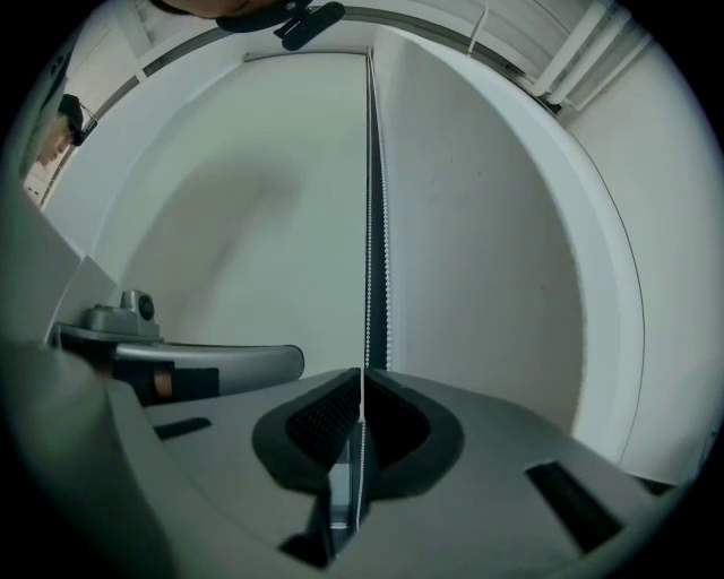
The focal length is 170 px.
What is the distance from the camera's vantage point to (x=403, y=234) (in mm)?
198

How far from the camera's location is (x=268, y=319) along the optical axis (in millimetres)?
194

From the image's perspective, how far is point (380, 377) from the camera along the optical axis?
0.315 ft

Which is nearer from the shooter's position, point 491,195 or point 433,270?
point 491,195

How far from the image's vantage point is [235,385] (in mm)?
65

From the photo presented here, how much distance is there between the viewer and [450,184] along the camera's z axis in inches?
3.79

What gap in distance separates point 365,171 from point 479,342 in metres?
0.302

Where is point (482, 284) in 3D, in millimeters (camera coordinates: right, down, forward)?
(58, -1, 74)

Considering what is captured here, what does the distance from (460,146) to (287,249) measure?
0.213m

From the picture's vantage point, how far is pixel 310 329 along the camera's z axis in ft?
0.659

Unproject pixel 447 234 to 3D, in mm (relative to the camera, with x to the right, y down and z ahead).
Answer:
(57, -35, 105)

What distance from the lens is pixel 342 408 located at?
83 millimetres

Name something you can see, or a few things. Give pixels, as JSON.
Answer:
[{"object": "bead chain", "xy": [369, 226]}]

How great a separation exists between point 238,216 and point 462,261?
0.284 metres

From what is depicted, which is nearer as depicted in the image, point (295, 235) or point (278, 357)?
point (278, 357)

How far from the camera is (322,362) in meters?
0.195

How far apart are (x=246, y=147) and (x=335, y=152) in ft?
0.585
